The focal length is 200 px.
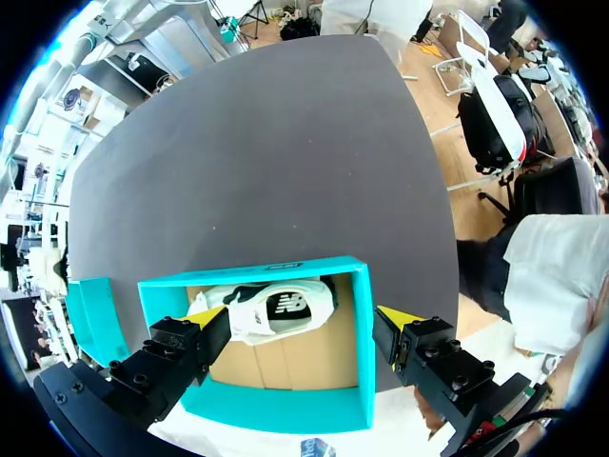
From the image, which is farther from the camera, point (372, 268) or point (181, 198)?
point (181, 198)

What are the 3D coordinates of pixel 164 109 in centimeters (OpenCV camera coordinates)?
(-45.1, -40.6, 44.5)

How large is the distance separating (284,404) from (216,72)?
2.886 feet

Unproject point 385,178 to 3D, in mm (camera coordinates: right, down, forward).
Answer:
(161, -106, 357)

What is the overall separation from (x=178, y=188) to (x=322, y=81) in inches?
17.10

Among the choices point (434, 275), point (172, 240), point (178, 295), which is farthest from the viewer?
point (172, 240)

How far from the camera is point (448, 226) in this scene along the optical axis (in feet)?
1.10

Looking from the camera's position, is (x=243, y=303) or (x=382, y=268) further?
(x=382, y=268)

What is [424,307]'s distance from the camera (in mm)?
334

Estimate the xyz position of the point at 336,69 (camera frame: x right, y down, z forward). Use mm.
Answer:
(86, -418, 381)

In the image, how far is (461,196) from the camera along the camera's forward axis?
100.3 cm

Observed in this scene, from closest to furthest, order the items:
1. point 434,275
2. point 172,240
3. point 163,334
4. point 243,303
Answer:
point 163,334
point 243,303
point 434,275
point 172,240

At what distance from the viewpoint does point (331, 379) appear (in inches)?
13.41

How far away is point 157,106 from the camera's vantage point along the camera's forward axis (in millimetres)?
453

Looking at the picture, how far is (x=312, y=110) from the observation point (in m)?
0.38

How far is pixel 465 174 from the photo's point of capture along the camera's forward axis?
39.57 inches

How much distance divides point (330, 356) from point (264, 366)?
145 millimetres

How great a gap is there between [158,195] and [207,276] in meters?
0.32

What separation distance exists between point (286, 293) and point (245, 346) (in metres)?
0.17

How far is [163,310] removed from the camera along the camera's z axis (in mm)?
304

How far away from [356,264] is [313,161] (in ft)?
0.77

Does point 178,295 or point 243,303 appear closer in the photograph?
point 243,303

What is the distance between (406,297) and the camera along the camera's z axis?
341 millimetres
